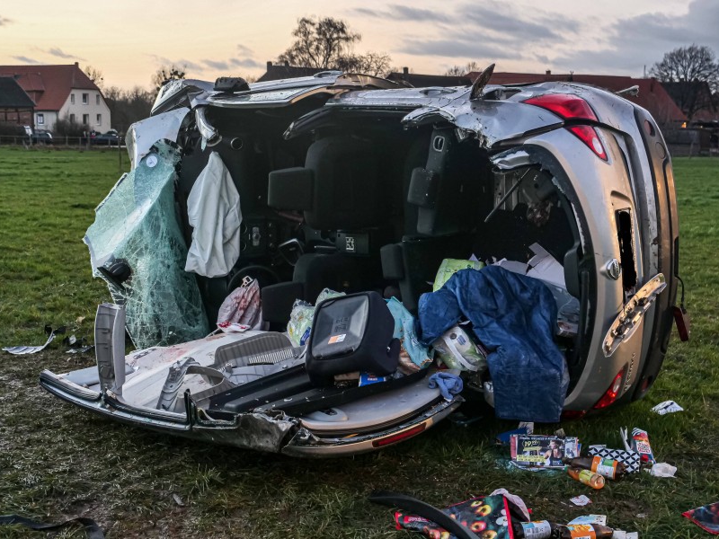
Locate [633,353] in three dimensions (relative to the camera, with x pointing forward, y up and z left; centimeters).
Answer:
(374, -39, -126)

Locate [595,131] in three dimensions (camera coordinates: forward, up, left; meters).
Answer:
(3.65, 0.62, -1.06)

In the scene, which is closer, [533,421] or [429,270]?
[533,421]

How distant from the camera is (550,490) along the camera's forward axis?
3435mm

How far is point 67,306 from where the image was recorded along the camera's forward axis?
6829 millimetres

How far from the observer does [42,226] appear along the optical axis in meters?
11.6

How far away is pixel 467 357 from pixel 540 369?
37cm

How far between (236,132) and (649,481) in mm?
3443

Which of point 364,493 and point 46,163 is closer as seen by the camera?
point 364,493

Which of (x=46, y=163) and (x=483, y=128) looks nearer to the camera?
(x=483, y=128)

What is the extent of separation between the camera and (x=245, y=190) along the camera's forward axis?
561cm

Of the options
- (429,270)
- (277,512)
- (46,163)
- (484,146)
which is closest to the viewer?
(277,512)

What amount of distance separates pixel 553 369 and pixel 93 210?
1144cm

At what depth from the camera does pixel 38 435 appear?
4037 mm

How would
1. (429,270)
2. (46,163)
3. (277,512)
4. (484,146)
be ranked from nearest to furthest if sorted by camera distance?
1. (277,512)
2. (484,146)
3. (429,270)
4. (46,163)

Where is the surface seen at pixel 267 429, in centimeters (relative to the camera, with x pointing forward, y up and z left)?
(325, -64, 37)

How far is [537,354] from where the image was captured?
12.4 ft

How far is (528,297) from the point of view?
13.4 feet

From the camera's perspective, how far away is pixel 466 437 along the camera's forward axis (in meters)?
3.93

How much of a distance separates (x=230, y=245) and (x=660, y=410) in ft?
9.58

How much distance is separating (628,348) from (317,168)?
216 cm

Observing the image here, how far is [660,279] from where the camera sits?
3.76 m

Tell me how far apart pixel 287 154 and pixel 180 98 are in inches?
33.1
